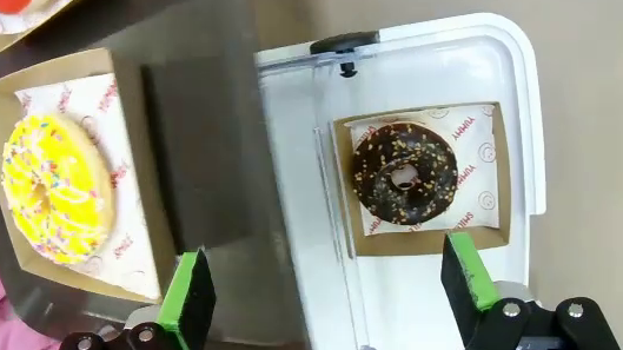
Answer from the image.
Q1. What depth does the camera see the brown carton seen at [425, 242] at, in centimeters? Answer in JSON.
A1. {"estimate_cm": 37.4}

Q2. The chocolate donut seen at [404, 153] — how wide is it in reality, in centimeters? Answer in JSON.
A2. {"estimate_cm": 9.1}

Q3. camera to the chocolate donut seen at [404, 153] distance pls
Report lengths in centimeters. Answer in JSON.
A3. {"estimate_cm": 34.8}

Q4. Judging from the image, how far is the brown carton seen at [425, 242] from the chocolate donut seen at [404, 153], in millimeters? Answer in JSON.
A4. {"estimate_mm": 93}

